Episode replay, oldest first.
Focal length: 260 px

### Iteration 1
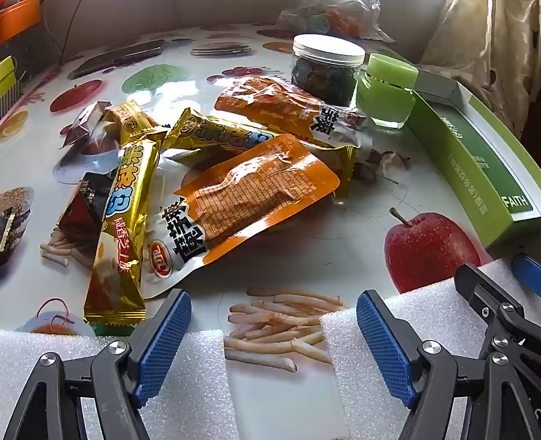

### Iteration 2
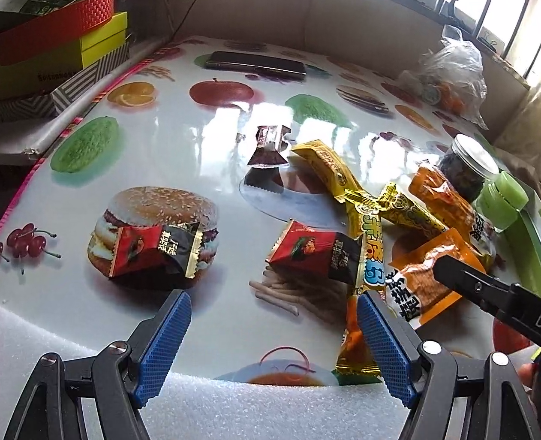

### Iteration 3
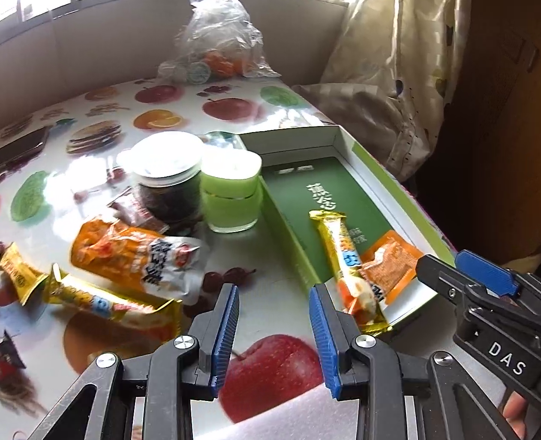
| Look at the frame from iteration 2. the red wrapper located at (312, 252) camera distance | 16 centimeters |
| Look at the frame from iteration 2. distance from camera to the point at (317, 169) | 23 centimeters |
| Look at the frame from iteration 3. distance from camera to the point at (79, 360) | 14 centimeters |
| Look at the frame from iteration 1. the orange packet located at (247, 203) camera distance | 14 centimeters |
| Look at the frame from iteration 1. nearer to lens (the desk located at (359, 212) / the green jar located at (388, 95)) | the desk |
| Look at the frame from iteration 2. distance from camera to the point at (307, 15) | 47 centimeters |
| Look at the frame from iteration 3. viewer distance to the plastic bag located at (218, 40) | 40 centimeters |
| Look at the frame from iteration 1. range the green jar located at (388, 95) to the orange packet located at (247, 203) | 16 centimeters |
